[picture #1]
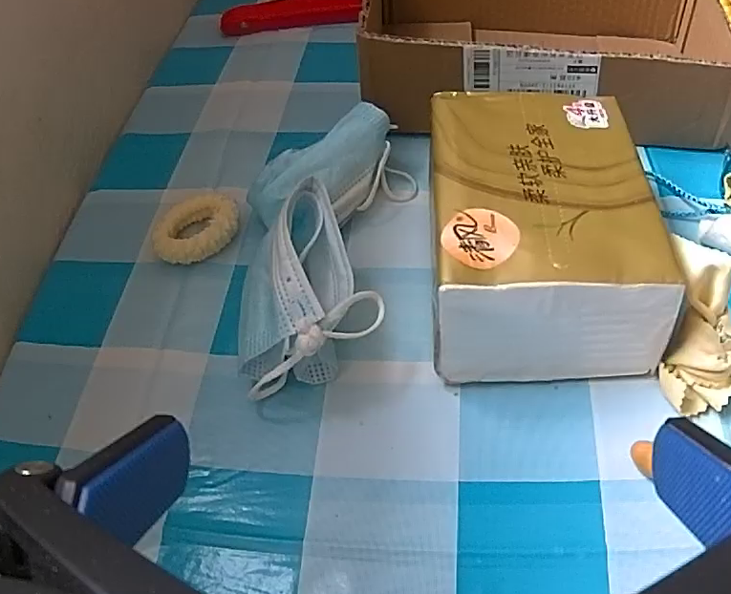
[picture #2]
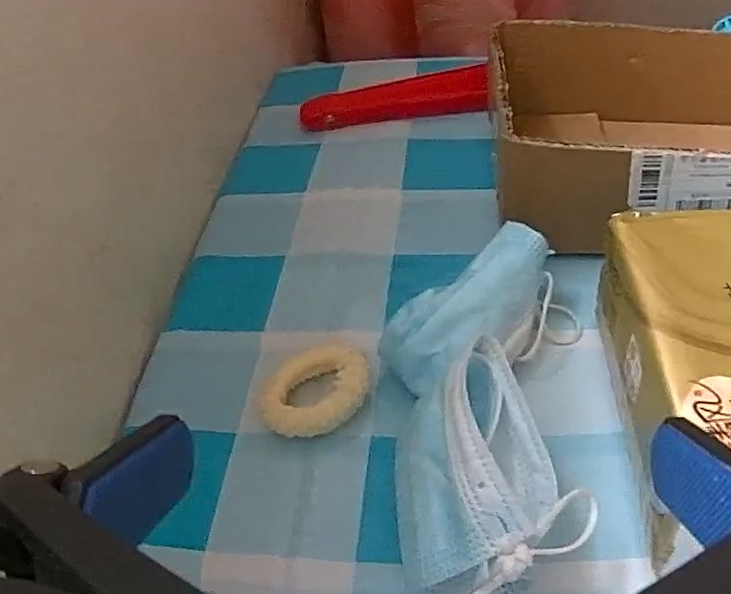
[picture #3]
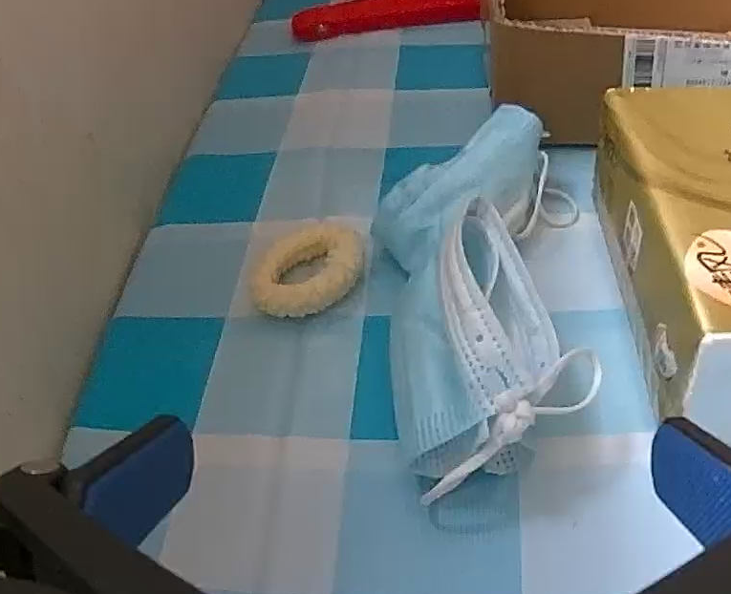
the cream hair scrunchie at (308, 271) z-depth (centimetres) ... 28.9
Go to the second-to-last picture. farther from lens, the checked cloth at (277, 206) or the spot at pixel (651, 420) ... checked cloth at (277, 206)
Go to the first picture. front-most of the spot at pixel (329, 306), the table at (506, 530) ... table at (506, 530)
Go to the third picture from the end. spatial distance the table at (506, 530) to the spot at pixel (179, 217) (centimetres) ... 22.4
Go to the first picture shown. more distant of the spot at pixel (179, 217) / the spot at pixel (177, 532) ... spot at pixel (179, 217)
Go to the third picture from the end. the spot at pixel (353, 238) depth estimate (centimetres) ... 36.1
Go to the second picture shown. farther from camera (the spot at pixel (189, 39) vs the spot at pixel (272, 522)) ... spot at pixel (189, 39)
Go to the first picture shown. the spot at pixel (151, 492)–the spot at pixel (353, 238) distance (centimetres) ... 24.8
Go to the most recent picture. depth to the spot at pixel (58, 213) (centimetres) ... 25.3
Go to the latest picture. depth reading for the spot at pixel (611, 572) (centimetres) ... 18.9
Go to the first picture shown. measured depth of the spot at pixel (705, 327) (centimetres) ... 27.2
